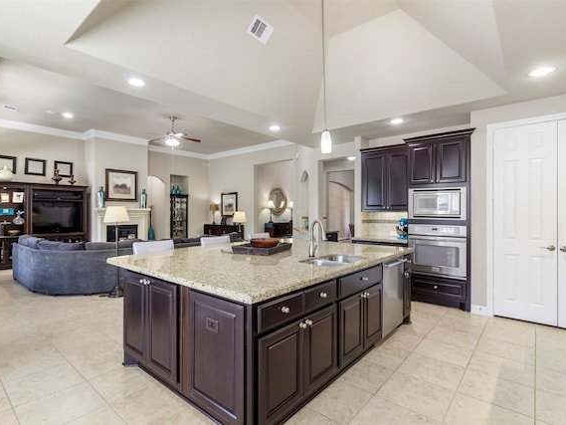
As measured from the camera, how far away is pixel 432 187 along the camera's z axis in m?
4.39

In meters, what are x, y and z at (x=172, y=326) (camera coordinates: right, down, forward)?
(-0.76, 0.79, 2.06)

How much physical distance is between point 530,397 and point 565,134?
2893 mm

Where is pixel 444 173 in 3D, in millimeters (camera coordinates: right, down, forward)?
(2238, -540, 4297)

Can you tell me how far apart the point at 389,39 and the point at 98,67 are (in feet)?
9.75

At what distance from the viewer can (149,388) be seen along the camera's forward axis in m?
2.28

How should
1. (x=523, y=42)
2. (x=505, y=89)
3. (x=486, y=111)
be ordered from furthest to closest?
(x=486, y=111) > (x=505, y=89) > (x=523, y=42)

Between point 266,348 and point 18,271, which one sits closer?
point 266,348

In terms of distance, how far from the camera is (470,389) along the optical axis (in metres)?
2.34

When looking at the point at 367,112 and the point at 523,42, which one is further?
the point at 367,112

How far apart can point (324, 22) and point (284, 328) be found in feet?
10.2

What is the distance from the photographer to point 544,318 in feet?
12.0

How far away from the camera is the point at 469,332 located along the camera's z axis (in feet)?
11.3

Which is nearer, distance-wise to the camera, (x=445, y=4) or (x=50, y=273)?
(x=445, y=4)

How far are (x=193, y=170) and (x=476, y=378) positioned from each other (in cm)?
934

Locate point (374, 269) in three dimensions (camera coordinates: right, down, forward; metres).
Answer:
(0.85, 0.53, 2.84)

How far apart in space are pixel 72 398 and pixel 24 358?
1.02m

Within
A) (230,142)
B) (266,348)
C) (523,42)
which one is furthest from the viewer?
(230,142)

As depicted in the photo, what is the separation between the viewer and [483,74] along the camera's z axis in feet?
10.9

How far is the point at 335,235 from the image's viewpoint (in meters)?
7.84

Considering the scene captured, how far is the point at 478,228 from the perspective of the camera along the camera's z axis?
4.09 metres

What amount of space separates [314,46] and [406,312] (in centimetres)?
326

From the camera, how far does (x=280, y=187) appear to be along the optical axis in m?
10.8
